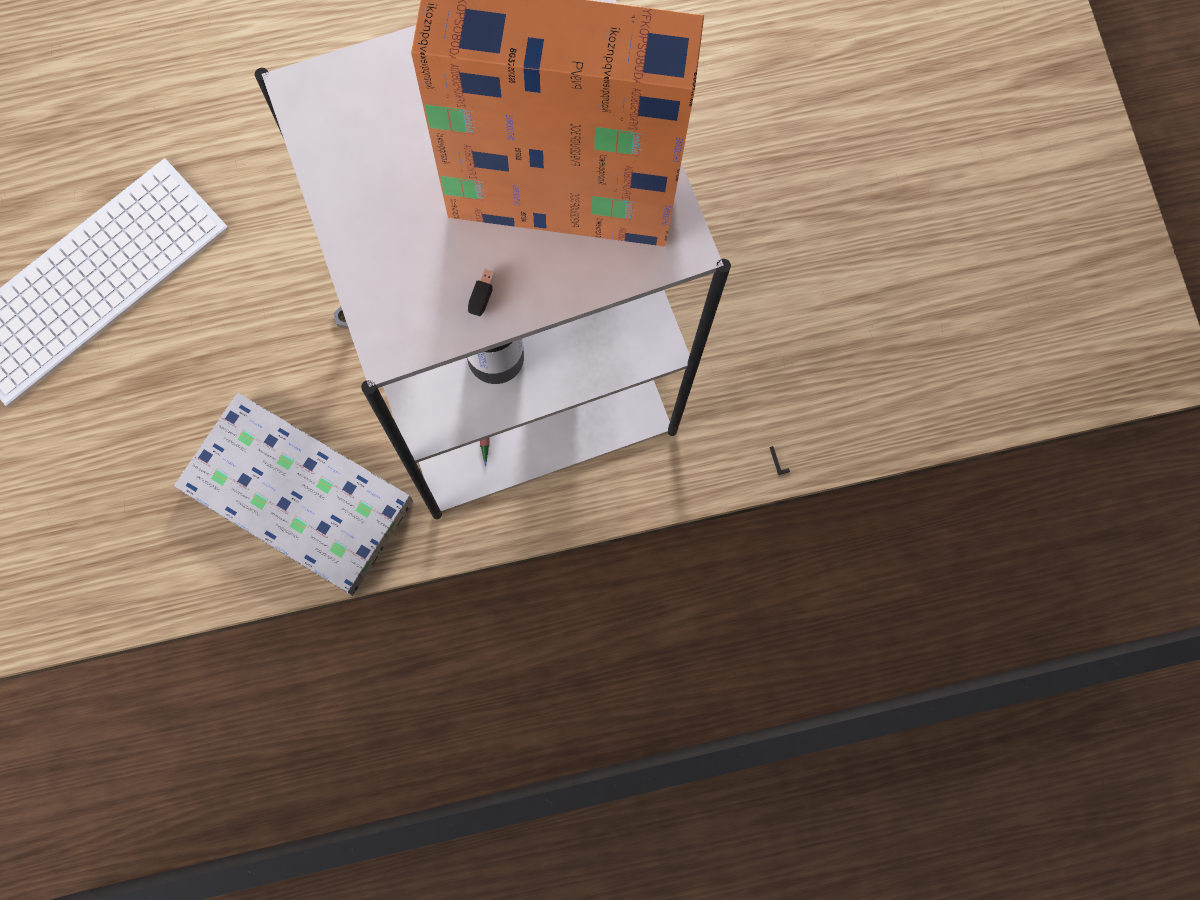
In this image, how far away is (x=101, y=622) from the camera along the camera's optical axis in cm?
168.7

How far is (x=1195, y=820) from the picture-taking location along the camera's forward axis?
2250 millimetres

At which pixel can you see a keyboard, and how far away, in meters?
[99,275], 1.767 meters

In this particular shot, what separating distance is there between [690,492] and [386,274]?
2.230 ft

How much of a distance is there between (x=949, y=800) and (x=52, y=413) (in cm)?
149.5

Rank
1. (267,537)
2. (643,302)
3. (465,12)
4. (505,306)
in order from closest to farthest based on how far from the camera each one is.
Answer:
(465,12), (505,306), (643,302), (267,537)

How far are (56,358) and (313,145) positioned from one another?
0.729m

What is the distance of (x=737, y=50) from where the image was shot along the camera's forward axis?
187.6 centimetres

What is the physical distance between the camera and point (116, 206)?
178.8cm

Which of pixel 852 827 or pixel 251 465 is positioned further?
pixel 852 827

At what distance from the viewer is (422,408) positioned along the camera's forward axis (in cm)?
143.9

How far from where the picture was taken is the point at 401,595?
2.303m

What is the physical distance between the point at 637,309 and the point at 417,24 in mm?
602

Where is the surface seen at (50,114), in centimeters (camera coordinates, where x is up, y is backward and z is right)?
(44.7, -183.3, -73.2)

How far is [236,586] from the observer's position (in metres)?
1.700

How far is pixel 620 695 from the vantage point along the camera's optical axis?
2.274 m

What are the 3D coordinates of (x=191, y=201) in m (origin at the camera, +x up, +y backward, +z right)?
(0.324, -1.792, -0.532)

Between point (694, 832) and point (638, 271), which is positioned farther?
point (694, 832)
